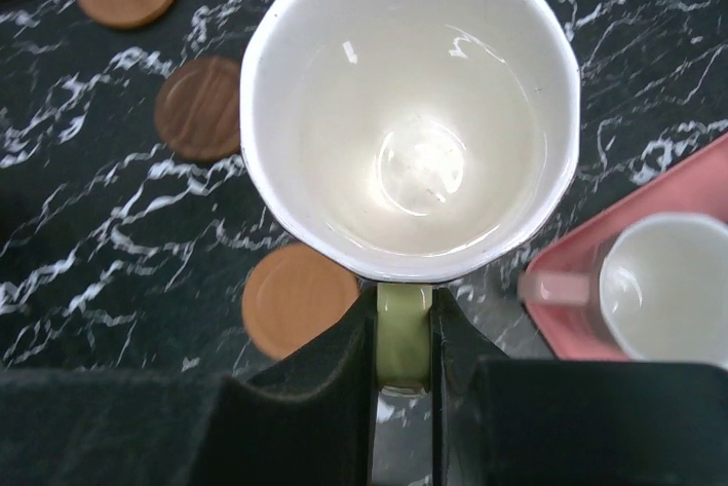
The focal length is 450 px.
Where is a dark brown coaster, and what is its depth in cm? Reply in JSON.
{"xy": [197, 98], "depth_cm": 36.4}
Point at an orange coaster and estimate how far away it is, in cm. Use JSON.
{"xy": [300, 293], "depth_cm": 33.8}
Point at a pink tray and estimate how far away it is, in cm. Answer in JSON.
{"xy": [727, 183], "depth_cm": 33.7}
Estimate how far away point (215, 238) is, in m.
0.353
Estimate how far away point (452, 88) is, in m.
0.117
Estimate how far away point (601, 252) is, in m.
0.236
